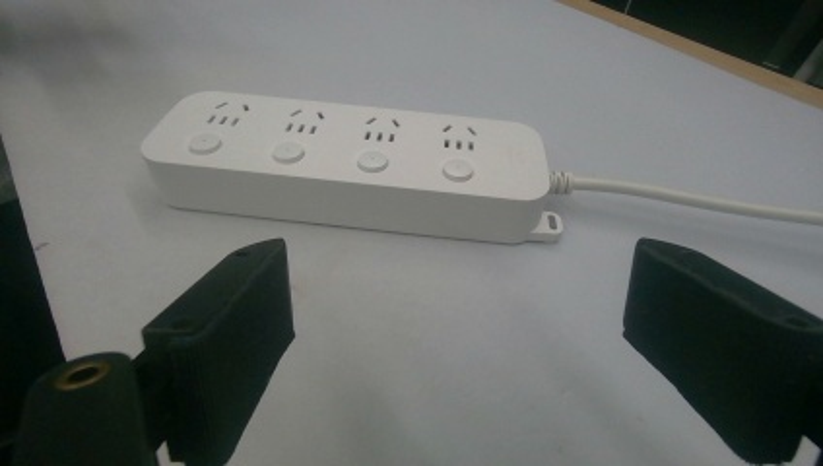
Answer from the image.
Give me a length estimate for the strip.

~0.199 meters

Looking at this photo, what's the depth of the strip?

~0.207 meters

